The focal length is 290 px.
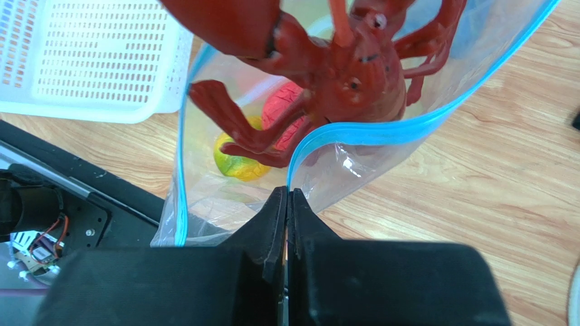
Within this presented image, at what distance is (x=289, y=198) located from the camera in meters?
0.13

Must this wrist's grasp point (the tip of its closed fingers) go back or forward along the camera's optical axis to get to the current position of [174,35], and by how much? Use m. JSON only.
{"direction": "forward", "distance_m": 0.165}

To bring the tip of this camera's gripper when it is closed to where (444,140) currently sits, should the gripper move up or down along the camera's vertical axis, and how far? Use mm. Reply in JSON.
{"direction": "up", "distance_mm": 43}

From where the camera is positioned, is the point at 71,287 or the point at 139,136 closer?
the point at 71,287

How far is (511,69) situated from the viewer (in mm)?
341

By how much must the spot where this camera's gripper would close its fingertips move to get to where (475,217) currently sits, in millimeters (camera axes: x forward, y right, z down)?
(184, 218, 47)

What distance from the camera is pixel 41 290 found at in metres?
0.43

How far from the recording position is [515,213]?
0.33 meters

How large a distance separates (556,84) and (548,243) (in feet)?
0.59

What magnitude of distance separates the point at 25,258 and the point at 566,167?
2.390 ft

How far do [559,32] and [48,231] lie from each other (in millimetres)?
711

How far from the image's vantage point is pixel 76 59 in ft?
1.51

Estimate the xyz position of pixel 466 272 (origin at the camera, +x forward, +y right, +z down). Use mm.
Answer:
(32, 20, 12)

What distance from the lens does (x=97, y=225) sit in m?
0.42

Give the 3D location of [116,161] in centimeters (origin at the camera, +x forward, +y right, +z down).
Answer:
(43.4, -25.4, 0.0)

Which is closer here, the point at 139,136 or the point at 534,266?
the point at 534,266

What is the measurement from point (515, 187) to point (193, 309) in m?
0.40

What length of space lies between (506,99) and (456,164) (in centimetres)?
9.4

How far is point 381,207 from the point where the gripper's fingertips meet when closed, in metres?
0.24

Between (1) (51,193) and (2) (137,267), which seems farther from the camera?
(1) (51,193)

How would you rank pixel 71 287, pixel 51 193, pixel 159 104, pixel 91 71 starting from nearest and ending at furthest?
pixel 71 287, pixel 159 104, pixel 51 193, pixel 91 71

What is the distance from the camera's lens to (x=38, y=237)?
0.44 metres

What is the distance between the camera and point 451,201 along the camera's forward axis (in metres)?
0.34

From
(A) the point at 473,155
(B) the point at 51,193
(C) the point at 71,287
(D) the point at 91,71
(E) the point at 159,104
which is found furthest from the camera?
(D) the point at 91,71

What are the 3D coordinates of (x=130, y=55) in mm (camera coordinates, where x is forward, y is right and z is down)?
(440, -237, -162)

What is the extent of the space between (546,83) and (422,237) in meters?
0.23

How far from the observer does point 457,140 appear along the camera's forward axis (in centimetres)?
34.5
